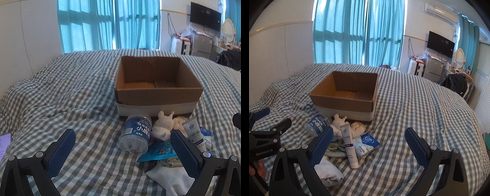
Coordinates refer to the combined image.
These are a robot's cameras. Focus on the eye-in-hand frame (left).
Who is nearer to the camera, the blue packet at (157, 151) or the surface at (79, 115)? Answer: the blue packet at (157, 151)
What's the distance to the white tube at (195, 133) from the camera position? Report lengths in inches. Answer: 7.5 inches
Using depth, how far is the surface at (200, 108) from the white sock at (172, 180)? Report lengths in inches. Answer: 10.3 inches
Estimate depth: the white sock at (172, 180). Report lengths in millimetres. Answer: 140 millimetres
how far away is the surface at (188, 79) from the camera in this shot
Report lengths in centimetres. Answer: 30.4 centimetres
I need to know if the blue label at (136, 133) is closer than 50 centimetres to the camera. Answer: yes
